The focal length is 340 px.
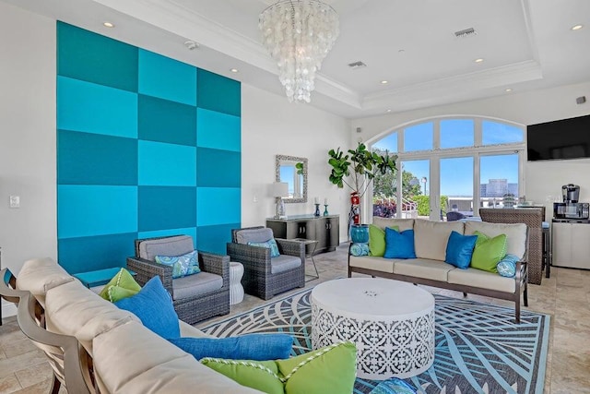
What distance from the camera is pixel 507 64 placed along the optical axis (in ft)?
18.5

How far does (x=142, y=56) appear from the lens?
4.42 meters

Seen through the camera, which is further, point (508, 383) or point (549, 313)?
point (549, 313)

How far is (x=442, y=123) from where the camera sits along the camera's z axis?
24.4 ft

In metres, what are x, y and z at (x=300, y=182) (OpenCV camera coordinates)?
(0.13, -0.31, 7.12)

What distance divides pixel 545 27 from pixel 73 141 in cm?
550

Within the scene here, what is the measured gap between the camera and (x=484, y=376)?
2.35 metres

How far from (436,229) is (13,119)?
491cm

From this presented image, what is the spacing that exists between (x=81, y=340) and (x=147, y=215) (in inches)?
150

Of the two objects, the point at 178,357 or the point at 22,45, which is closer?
the point at 178,357

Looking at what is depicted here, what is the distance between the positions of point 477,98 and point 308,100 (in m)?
4.71

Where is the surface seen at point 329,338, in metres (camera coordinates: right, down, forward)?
(0.25, 1.03, 2.46)

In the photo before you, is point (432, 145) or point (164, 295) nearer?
point (164, 295)

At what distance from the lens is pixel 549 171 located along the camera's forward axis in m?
6.11

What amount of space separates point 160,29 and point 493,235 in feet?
14.7

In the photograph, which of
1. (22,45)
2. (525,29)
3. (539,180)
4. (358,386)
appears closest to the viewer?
(358,386)

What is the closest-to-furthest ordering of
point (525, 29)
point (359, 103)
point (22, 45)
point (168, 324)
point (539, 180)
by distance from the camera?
point (168, 324) → point (22, 45) → point (525, 29) → point (539, 180) → point (359, 103)

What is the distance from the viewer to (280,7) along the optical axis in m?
3.32

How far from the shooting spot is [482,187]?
7027 mm

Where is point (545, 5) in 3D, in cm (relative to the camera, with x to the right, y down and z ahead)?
(247, -189, 331)

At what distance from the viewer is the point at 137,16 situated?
362 cm

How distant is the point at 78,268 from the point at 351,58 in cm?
484

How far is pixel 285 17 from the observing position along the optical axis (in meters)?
3.31
